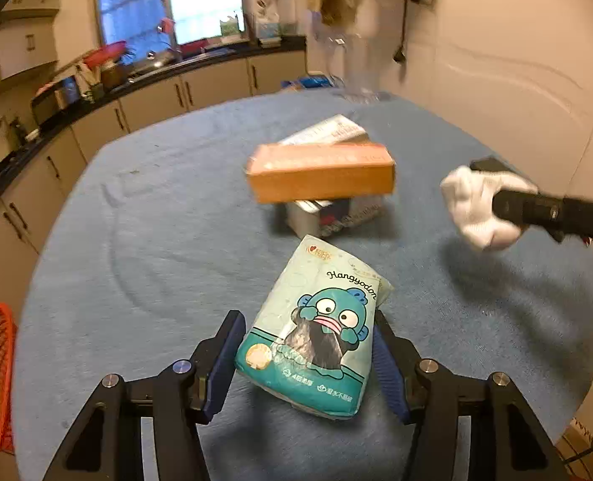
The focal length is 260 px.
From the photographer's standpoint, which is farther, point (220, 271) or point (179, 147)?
point (179, 147)

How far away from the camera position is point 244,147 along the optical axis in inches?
12.99

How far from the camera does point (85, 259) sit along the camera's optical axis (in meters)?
0.20

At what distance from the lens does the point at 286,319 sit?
0.10 metres

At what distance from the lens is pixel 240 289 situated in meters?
0.17

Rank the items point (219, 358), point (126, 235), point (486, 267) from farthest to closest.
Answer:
1. point (126, 235)
2. point (486, 267)
3. point (219, 358)

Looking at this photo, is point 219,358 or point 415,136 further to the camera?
point 415,136

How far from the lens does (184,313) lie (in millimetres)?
160

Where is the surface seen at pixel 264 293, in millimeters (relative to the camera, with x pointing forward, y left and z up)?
(170, 22, -36)

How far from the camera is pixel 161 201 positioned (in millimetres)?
256

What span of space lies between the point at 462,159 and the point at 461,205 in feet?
0.79

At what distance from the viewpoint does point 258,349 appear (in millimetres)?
92

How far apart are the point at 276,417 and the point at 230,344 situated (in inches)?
2.32

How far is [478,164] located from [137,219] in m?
0.43

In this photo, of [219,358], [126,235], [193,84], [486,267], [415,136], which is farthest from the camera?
[193,84]

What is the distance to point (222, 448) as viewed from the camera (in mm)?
99

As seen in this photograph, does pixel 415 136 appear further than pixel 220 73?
No

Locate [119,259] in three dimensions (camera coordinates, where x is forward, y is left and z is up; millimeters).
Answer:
(199, 166, -16)

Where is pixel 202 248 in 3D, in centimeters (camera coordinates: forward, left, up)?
(20.3, 7.8, -0.6)

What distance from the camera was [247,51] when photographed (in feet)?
3.65

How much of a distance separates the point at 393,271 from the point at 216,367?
14.0cm

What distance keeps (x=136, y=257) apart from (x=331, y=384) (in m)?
0.20

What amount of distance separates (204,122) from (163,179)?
204 millimetres
